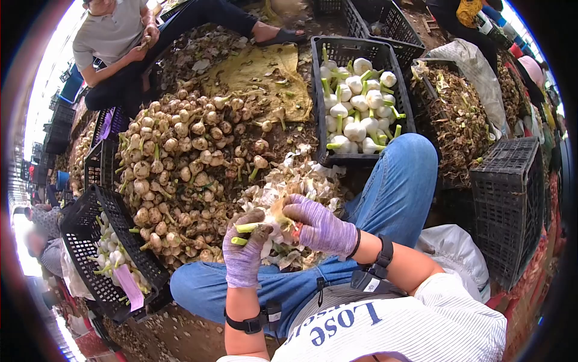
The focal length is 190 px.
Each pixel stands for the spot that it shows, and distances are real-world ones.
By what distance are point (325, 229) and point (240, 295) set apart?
0.18 meters

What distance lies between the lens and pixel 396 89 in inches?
20.05

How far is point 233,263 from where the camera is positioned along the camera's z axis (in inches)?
10.31

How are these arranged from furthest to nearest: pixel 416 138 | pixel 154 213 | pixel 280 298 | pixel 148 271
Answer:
pixel 154 213
pixel 148 271
pixel 280 298
pixel 416 138

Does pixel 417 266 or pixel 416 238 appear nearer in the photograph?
pixel 417 266

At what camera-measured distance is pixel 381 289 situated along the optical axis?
9.42 inches

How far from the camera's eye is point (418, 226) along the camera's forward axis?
0.33 metres

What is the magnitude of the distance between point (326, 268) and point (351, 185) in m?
0.40

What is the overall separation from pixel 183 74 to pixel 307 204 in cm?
104.2

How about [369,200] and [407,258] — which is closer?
[407,258]

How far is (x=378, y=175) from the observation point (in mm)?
379

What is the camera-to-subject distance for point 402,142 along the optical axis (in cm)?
33.9

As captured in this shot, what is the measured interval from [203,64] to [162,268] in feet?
3.44

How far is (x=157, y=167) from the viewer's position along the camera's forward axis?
509mm

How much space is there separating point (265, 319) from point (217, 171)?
56.8 cm

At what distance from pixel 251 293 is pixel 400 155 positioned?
0.39m

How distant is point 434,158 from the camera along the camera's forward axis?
1.020 ft

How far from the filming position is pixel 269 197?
0.55 m

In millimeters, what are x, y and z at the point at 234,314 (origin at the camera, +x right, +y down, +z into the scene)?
(-99, 224, 254)

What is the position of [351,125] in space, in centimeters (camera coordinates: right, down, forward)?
(17.3, -17.3, 48.9)

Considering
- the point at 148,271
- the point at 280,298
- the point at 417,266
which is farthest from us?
the point at 148,271

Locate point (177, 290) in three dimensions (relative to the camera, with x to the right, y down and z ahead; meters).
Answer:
(-0.290, 0.266, 0.348)

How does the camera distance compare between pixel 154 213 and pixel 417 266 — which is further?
pixel 154 213
